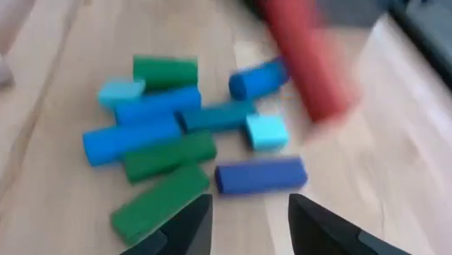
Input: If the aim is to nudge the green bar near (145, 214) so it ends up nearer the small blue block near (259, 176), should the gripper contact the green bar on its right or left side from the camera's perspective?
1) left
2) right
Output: 1)
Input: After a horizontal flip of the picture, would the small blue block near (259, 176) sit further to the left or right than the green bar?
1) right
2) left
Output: 2)
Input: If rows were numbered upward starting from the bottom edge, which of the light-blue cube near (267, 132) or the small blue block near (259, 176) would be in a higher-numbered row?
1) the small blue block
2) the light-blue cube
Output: 2)
